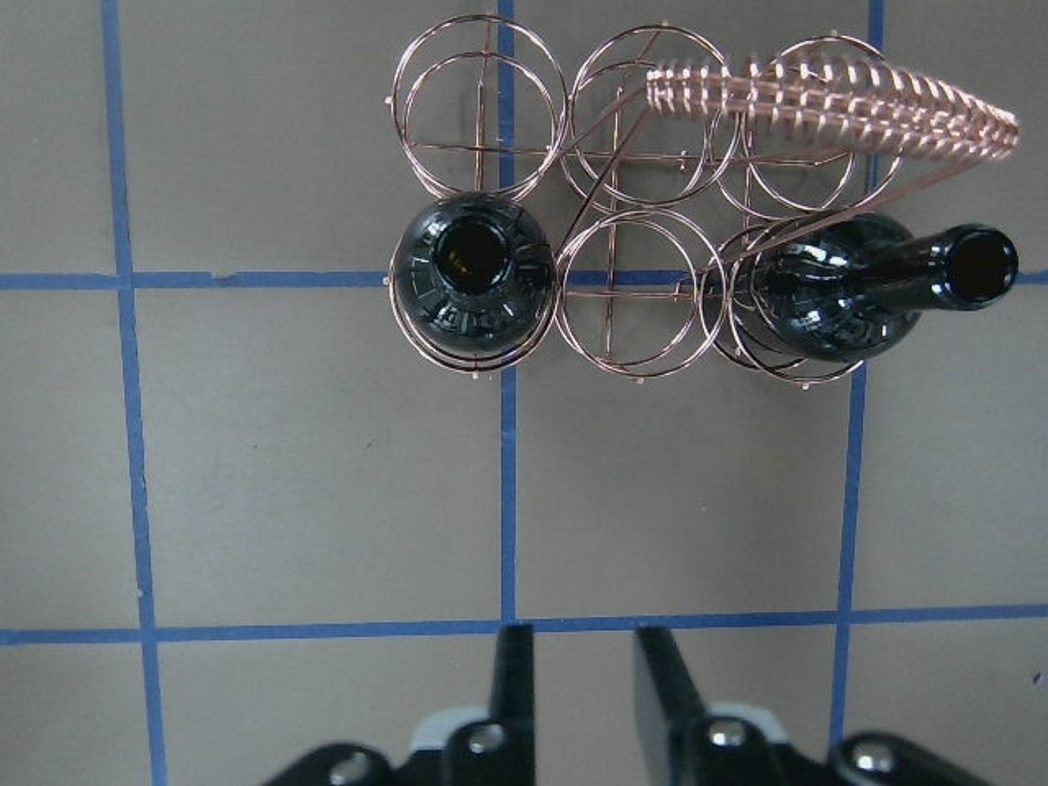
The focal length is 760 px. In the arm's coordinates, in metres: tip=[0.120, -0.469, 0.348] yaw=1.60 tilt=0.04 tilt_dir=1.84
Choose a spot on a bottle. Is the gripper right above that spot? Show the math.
Bottle: pixel (835, 295)
Where the gripper would land: (526, 436)
Gap right in the picture ≈ 0.129 m
Gap up in the picture ≈ 0.085 m
Picture right, in the arm's axes = (cos(yaw), sin(yaw)) = (cos(1.60), sin(1.60)) = (-0.029, 1.000)
Picture up, in the arm's axes = (-sin(yaw), cos(yaw)) = (-1.000, -0.029)
Move = gap right × picture right + gap up × picture up = 0.129 × (-0.029, 1.000) + 0.085 × (-1.000, -0.029) = (-0.089, 0.127) m
Target = tip + move = (0.120, -0.469) + (-0.089, 0.127) = (0.031, -0.342) m
Distance to move = √((-0.089)² + 0.127²) = 0.155 m
Lined up (within 0.02 m)? 0.155 ≥ 0.02, so no
